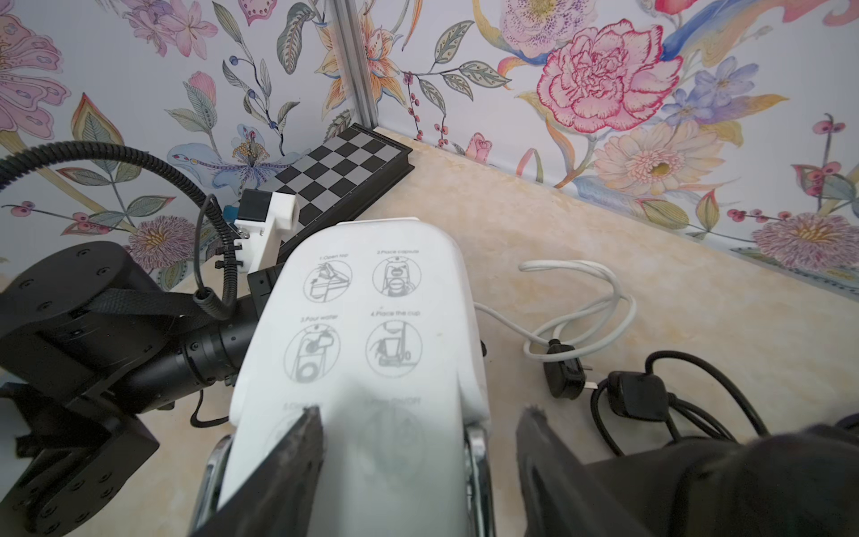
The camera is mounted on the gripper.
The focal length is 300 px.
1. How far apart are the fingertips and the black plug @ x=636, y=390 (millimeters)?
282 mm.
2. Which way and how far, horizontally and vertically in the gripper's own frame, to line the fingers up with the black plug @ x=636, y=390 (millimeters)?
Right: 202 mm / down: 141 mm.
